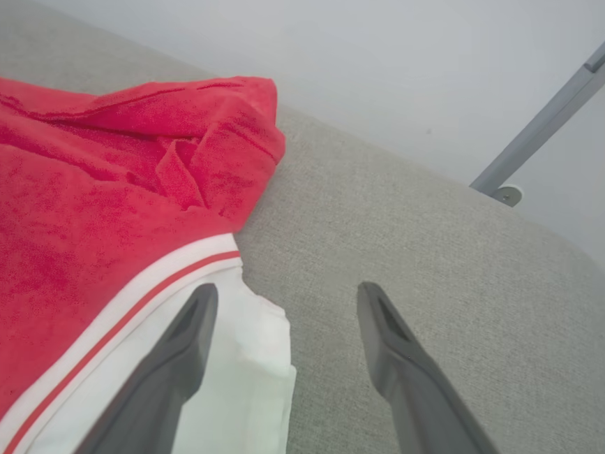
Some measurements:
How far back from the lens is the spot at pixel 72,109?
1. 8.7 in 2. 4.7 in 3. 16.1 in
Answer: 1
What distance separates the spot at pixel 379,221 from the camera?
1. 4.4 in 2. 7.0 in 3. 11.4 in 4. 18.4 in
Answer: 3
Estimate the camera's range to the spot at pixel 14,220.
1. 6.6 in 2. 11.2 in
Answer: 1
